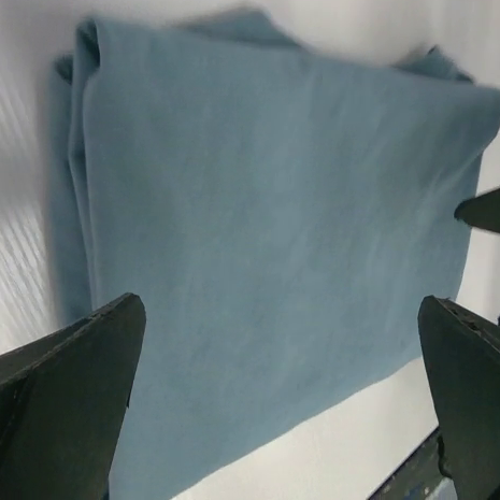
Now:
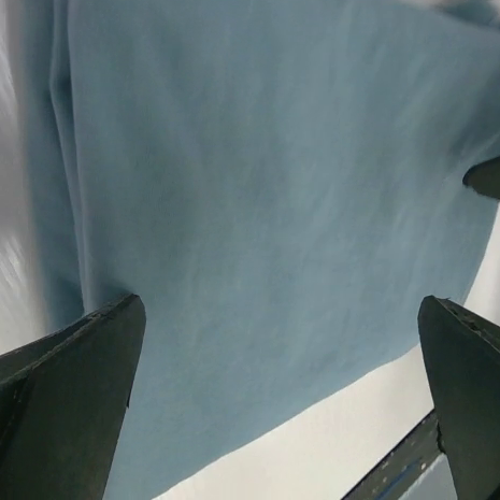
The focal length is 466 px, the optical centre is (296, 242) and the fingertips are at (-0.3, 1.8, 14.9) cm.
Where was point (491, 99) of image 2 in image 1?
[452, 141]
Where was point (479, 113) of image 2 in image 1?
[440, 155]
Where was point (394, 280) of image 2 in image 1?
[373, 305]
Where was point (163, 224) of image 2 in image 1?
[164, 261]
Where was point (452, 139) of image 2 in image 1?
[417, 178]
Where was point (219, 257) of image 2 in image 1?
[213, 288]
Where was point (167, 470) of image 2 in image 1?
[168, 480]
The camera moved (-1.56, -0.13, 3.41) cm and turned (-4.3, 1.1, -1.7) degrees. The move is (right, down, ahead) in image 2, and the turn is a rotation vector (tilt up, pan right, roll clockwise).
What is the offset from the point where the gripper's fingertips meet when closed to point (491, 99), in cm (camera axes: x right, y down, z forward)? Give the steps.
In image 1: (452, 141)
Lens distortion: small
With the camera's turn undone = (452, 141) rotated by (4.3, -1.1, 1.7) degrees = (448, 109)
Shift in x = 448 − 491 = -43 px
Pixels from centre = 448 − 296 = 152 px
Depth = (focal length × move right − pixels from centre × move ahead) ÷ shift = (466 × (-1.56) − 152 × 3.41) ÷ (-43) = (-726.96 − 518.32) ÷ (-43) = -1245.28 ÷ (-43) = 29.0 cm
Right of the camera ≈ 12.3 cm
Down from the camera ≈ -9.0 cm
Offset = (right, down, depth) − fingertips = (12.3, -9.0, 29.0) − (-0.3, 1.8, 14.9) = (12.6, -10.8, 14.1) cm
Would the fingertips close on that exact spot? no
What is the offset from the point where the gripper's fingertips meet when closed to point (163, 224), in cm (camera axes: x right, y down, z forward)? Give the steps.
In image 1: (164, 261)
Lens distortion: small
With the camera's turn undone = (164, 261) rotated by (4.3, -1.1, 1.7) degrees = (154, 222)
Shift in x = 154 − 163 = -9 px, too small to triangulate
Depth by eye ≈ 17.4 cm
Right of the camera = (x − centre x) × depth ÷ focal length = (163 − 296) × 17.4 ÷ 466 = -5.0 cm
Down from the camera = (y − centre y) × depth ÷ focal length = (224 − 242) × 17.4 ÷ 466 = -0.7 cm
Offset = (right, down, depth) − fingertips = (-5.0, -0.7, 17.4) − (-0.3, 1.8, 14.9) = (-4.7, -2.5, 2.5) cm
Would the fingertips close on that exact spot? no
